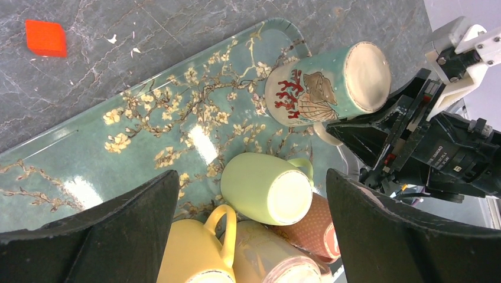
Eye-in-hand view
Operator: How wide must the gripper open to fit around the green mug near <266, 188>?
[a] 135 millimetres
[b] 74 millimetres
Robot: [b] 74 millimetres
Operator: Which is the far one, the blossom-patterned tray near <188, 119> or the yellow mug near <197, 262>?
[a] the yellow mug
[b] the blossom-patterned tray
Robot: [b] the blossom-patterned tray
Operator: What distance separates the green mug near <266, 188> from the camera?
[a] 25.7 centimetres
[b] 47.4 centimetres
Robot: [a] 25.7 centimetres
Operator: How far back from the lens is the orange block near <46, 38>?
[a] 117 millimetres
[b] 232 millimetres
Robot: [b] 232 millimetres
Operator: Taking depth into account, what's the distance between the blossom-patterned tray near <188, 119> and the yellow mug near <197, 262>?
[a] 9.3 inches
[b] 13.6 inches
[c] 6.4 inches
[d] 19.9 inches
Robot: [c] 6.4 inches
